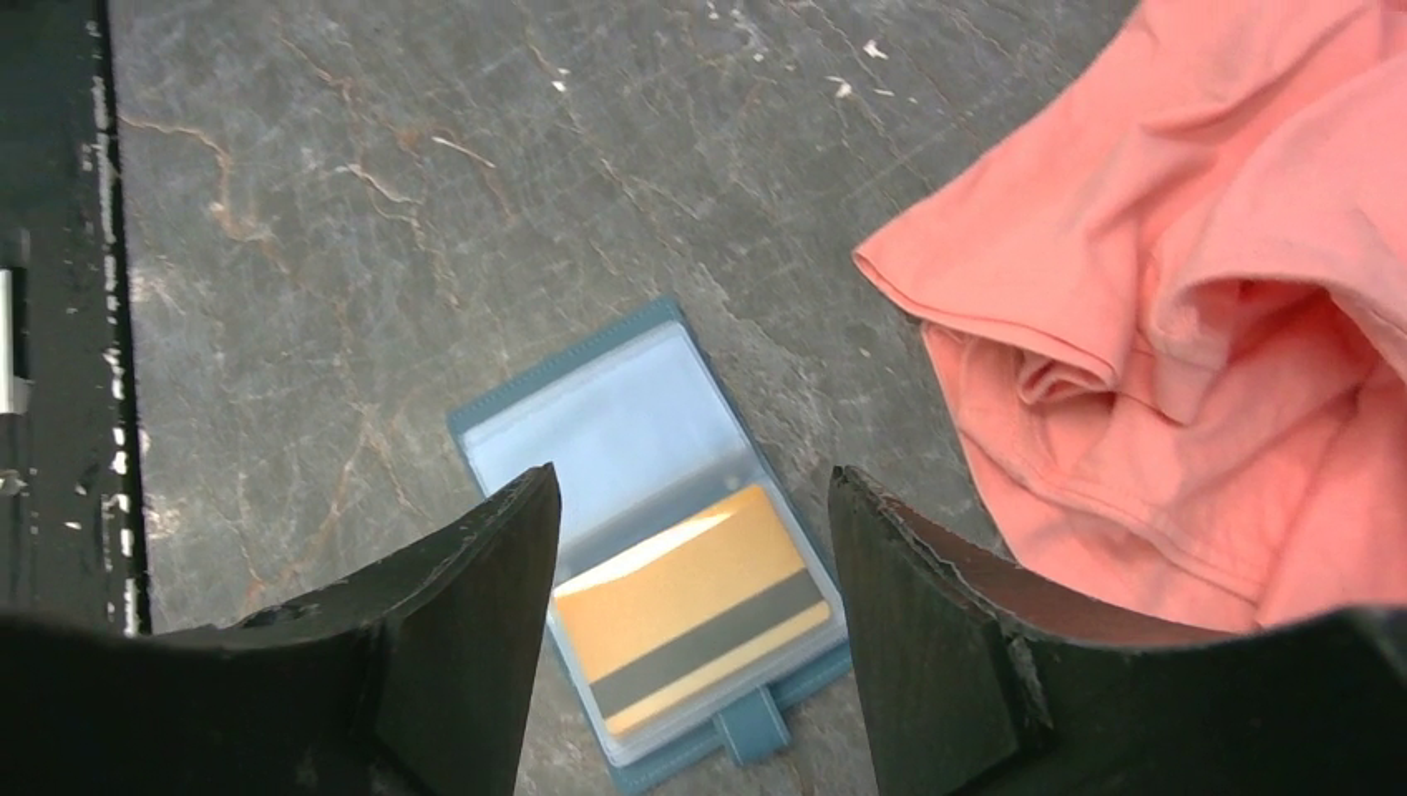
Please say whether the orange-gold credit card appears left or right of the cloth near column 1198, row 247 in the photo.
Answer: Left.
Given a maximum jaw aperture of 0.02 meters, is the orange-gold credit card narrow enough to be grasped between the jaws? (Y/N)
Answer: N.
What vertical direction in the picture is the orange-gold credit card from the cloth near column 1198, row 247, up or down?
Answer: Down.
